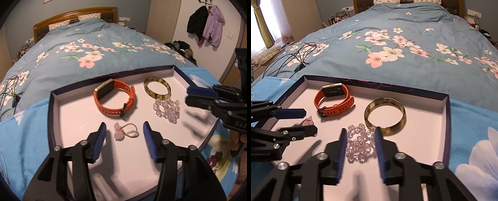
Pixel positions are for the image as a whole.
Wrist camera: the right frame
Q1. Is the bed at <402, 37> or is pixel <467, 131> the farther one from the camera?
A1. the bed at <402, 37>

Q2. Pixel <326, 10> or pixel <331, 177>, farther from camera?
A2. pixel <326, 10>

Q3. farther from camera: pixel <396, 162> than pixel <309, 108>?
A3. no

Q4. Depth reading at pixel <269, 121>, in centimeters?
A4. ~19.5 cm

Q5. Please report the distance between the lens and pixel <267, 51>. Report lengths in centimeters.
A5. ~155.0 cm

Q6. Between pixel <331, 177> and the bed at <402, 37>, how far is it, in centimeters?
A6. ~71.6 cm

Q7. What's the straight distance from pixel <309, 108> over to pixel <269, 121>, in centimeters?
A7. ~9.3 cm

